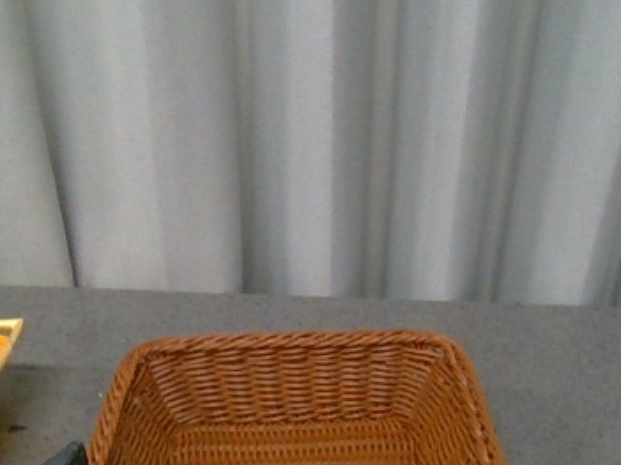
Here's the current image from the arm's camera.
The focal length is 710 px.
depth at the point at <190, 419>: 49.7 centimetres
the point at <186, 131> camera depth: 62.4 centimetres
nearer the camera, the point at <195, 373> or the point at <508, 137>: The point at <195, 373>
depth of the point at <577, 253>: 66.7 centimetres
